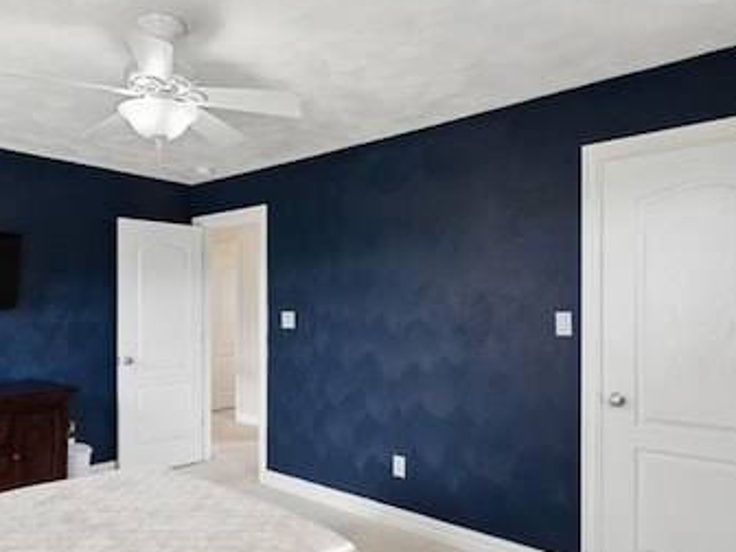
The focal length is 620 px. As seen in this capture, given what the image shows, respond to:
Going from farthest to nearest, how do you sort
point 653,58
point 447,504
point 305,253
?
point 305,253 > point 447,504 > point 653,58

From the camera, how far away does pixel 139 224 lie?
4551mm

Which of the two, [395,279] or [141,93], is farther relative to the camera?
[395,279]

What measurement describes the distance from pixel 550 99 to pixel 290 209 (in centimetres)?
190

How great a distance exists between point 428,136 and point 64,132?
2.19 m

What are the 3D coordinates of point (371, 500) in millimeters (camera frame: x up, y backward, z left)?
(-1439, -3940, -2)

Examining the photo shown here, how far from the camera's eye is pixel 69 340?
164 inches

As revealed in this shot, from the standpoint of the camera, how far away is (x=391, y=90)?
10.2 ft

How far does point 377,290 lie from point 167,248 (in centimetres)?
183

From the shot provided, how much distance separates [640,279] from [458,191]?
1063mm

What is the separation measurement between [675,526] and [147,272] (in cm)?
366

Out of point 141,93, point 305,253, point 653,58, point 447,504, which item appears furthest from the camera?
point 305,253

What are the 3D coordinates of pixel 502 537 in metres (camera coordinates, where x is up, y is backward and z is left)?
(-1.39, -3.37, -0.69)

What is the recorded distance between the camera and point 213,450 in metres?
5.39

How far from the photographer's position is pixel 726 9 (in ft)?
8.05

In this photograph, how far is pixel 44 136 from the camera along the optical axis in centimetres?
364

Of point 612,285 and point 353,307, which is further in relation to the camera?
point 353,307

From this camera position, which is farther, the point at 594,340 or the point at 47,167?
the point at 47,167

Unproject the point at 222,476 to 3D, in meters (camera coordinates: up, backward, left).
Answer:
(-1.55, -4.59, 1.13)

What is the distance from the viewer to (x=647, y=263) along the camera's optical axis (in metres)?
2.98

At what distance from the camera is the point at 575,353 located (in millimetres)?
3165

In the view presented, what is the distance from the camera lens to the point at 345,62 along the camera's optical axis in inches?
107

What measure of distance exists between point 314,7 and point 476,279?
180 cm
